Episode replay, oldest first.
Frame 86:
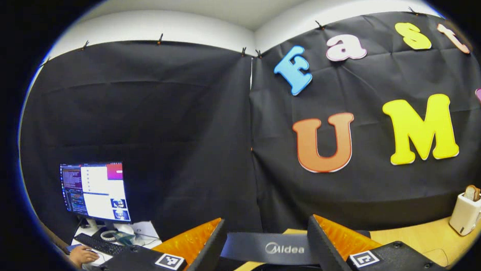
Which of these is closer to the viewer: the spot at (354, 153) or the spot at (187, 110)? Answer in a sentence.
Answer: Out of the spot at (354, 153) and the spot at (187, 110), closest to the camera is the spot at (354, 153).
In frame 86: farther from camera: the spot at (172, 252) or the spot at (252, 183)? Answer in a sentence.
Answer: In terms of distance to the camera, between the spot at (172, 252) and the spot at (252, 183) the larger belongs to the spot at (252, 183).
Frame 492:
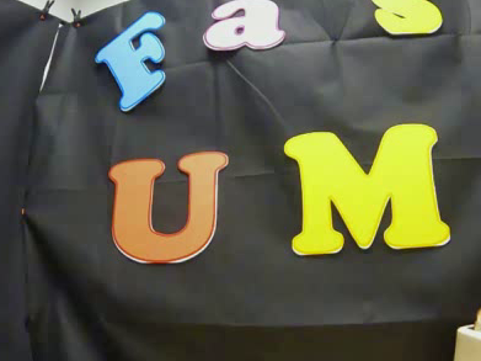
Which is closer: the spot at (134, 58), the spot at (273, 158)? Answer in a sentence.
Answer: Out of the spot at (134, 58) and the spot at (273, 158), closest to the camera is the spot at (273, 158).
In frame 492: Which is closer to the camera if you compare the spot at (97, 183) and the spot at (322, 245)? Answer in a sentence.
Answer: Of the spot at (97, 183) and the spot at (322, 245), the one in front from the camera's view is the spot at (322, 245).
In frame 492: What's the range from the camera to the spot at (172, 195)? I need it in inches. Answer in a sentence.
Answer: The distance from the camera to the spot at (172, 195) is 35.0 inches.
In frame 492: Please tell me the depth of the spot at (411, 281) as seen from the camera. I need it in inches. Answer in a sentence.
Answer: In camera coordinates, the spot at (411, 281) has a depth of 26.9 inches.
